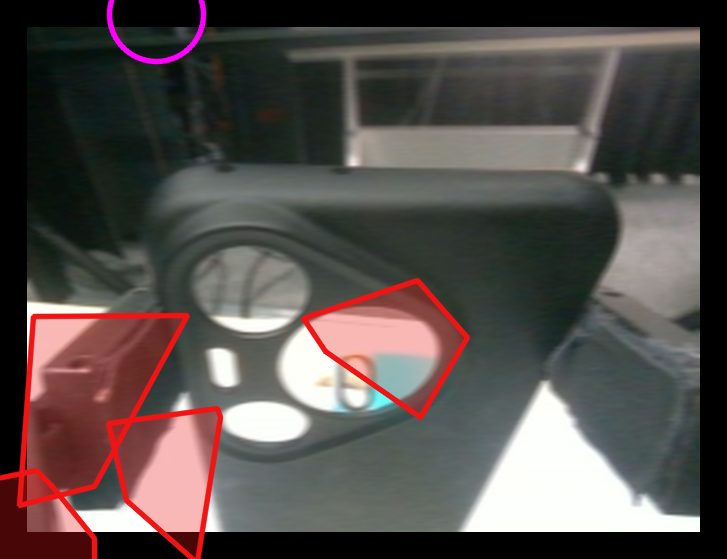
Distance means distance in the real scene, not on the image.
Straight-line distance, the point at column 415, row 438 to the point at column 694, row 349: 0.048m.
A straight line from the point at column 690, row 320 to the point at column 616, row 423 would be 1.327m long.
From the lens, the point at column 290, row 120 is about 1.567m away.
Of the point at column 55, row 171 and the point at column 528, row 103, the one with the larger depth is the point at column 528, row 103.
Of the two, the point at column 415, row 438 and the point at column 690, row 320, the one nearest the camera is the point at column 415, row 438.
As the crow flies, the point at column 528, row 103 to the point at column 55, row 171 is 1.597m.
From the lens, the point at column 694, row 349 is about 0.071m away.
